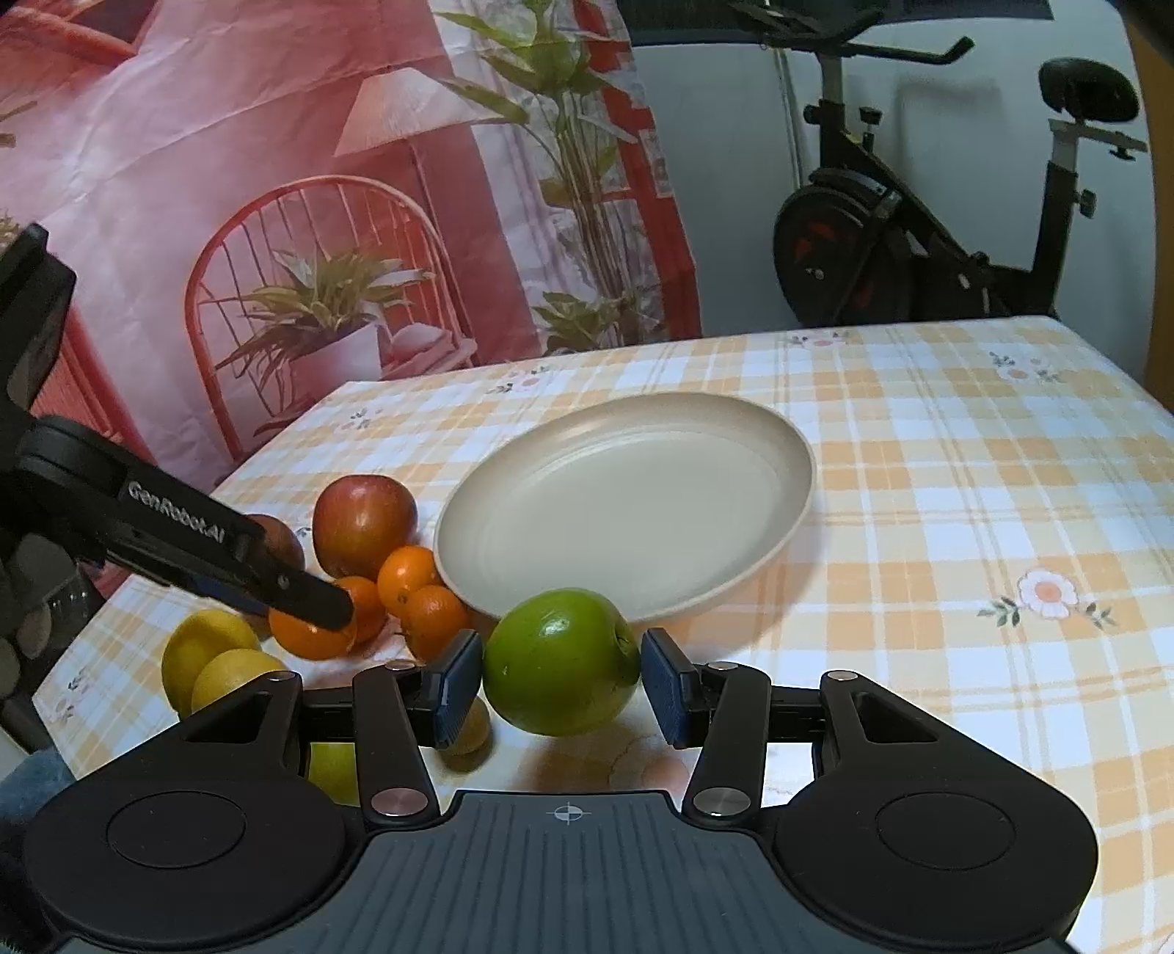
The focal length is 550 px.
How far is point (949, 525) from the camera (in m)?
0.21
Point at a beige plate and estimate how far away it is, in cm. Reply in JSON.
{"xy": [650, 501], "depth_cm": 28.7}
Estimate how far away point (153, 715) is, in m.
0.26
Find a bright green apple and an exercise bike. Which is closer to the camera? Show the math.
Bright green apple: at (560, 671), depth ≈ 12.7 cm
Exercise bike: at (862, 253), depth ≈ 102.1 cm
Depths: 12.7 < 102.1
Closer to the camera: bright green apple
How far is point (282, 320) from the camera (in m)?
0.67
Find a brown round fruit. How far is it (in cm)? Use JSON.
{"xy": [365, 514], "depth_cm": 28.0}
